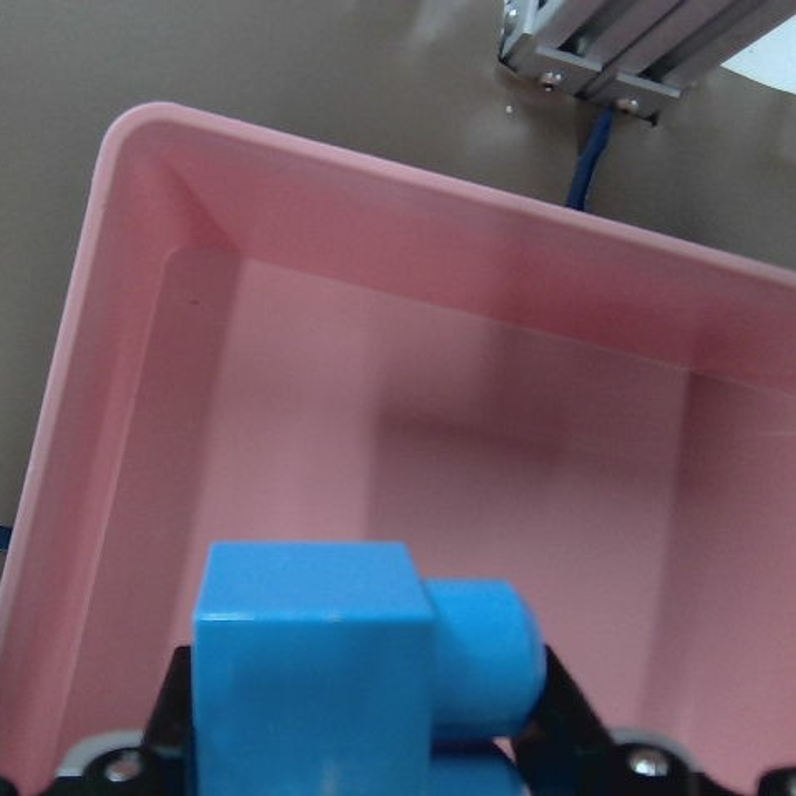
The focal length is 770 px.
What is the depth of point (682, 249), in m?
0.195
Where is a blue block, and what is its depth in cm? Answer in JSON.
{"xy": [312, 655], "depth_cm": 11.7}
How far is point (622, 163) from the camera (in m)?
0.305
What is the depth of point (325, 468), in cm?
28.5
